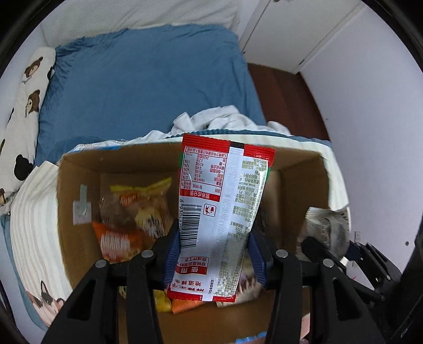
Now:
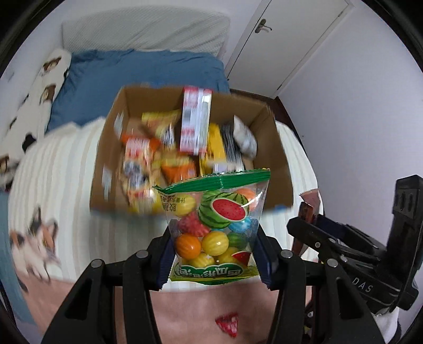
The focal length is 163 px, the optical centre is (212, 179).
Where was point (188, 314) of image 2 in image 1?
out of view
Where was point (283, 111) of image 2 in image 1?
[305, 89]
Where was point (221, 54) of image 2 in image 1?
[234, 26]
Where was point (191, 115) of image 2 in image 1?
hidden
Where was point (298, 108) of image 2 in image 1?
[322, 87]
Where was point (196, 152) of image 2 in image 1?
hidden
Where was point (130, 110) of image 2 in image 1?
[99, 169]
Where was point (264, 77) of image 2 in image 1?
[284, 51]
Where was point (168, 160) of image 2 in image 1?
hidden
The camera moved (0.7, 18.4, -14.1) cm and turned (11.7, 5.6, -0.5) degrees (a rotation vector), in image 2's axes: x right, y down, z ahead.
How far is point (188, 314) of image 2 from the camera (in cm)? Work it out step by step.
Match in image 1: out of view, so can't triangulate
Estimated depth ≈ 26.0 cm
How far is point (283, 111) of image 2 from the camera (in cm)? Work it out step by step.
Match in image 1: (305, 89)
Lens distortion: too large to triangulate
Estimated depth ≈ 205.9 cm
